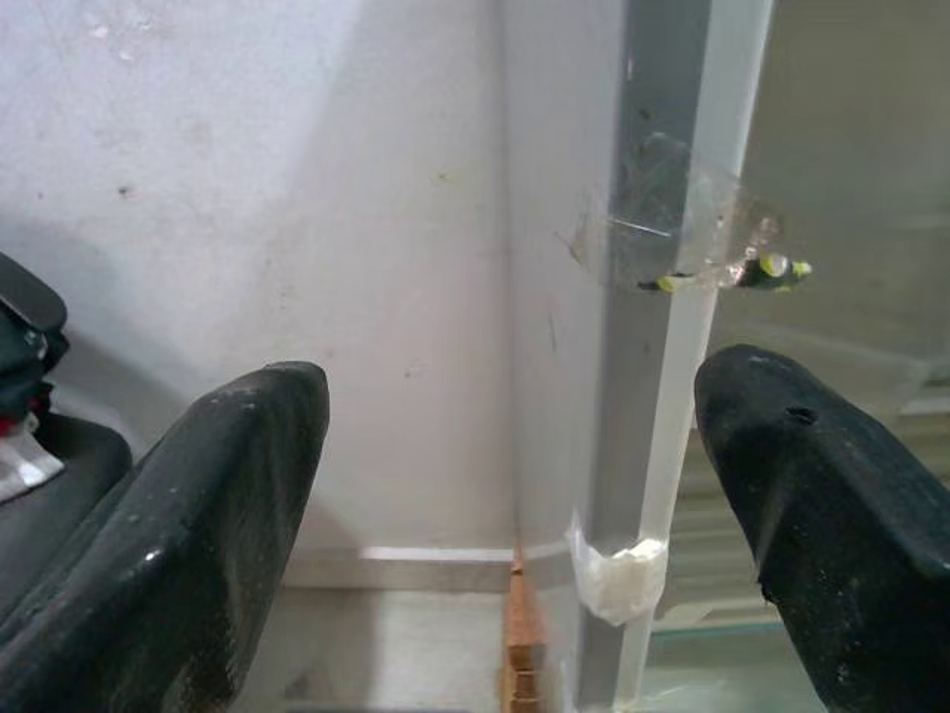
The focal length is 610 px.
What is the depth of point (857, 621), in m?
0.064
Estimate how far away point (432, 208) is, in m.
0.625
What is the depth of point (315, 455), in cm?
9.6
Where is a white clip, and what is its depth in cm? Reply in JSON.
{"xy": [621, 571], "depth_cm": 22.4}
